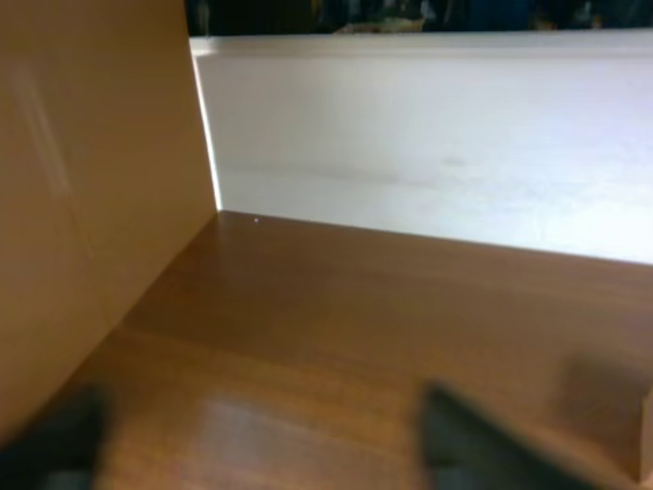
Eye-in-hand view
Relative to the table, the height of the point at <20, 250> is 220 mm.
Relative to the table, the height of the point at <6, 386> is 72 mm.
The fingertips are 440 mm off the table.
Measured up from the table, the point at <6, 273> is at 204 mm.
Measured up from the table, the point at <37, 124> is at 355 mm.
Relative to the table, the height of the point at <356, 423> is 0 mm.
